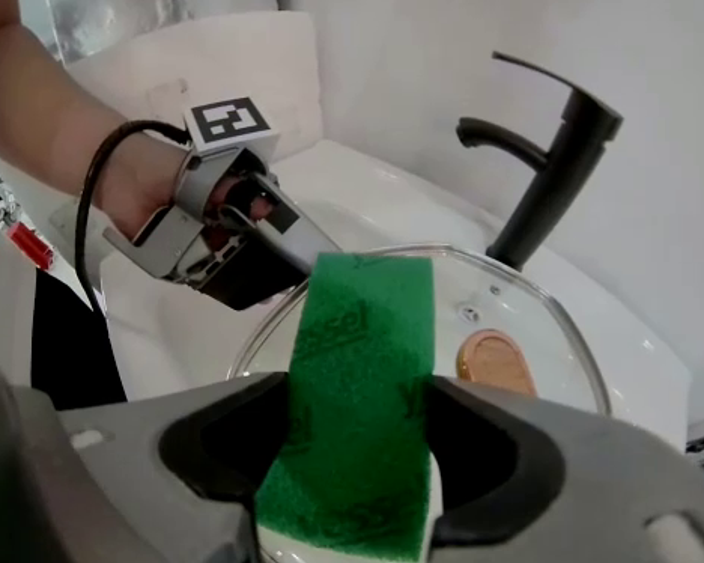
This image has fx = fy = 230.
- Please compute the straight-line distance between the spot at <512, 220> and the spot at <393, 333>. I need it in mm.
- Best guess: 177 millimeters.
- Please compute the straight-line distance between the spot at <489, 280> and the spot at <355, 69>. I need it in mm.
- Best guess: 354 millimeters.
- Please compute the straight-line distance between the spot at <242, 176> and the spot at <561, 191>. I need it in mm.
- Best guess: 240 millimeters.
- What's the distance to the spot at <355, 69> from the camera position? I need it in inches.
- About 10.4 inches from the camera.
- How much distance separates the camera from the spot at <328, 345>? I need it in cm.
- 9.3 centimeters from the camera.
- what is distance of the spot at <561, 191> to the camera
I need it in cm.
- It's about 12.8 centimeters away.
